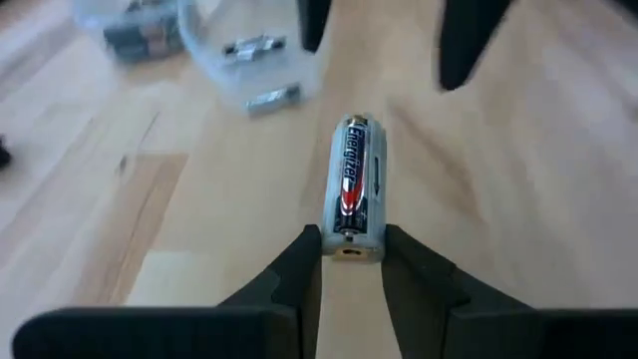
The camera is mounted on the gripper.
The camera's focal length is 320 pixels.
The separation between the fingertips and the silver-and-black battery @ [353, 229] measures 0.012 metres.
